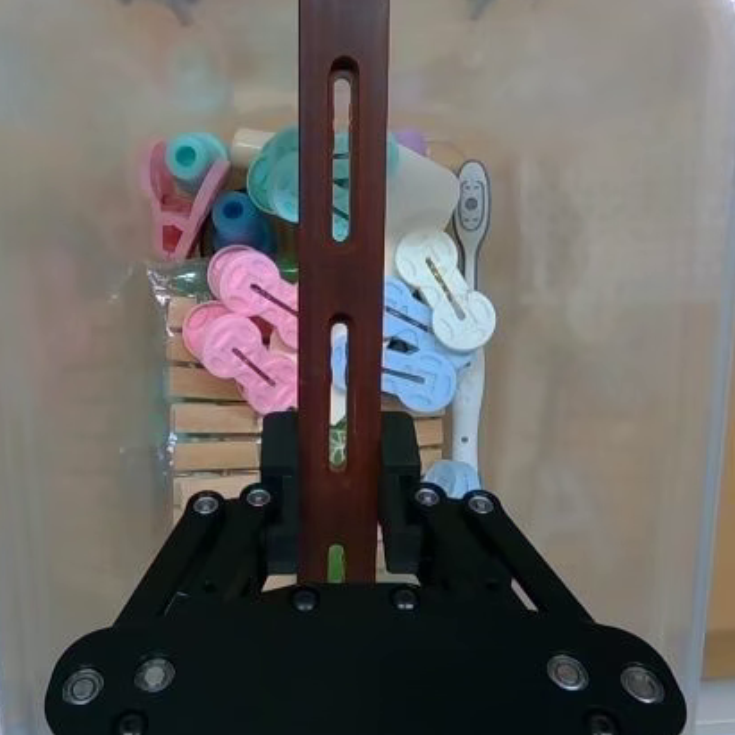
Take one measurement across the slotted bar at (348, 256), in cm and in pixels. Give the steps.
Physical size ≈ 1.8 cm
Endpoints: (301, 256), (381, 256)
Size in the image = 381 − 301 = 80 px
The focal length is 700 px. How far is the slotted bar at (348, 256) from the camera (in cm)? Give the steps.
Depth = focal length × physical size / size in the image = 700 × 1.8 / 80 = 15.8 cm
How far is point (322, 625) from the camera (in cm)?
11.9
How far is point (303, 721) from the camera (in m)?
0.10
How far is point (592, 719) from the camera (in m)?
0.10
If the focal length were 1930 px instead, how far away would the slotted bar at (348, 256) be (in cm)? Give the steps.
Depth = focal length × physical size / size in the image = 1930 × 1.8 / 80 = 43.4 cm
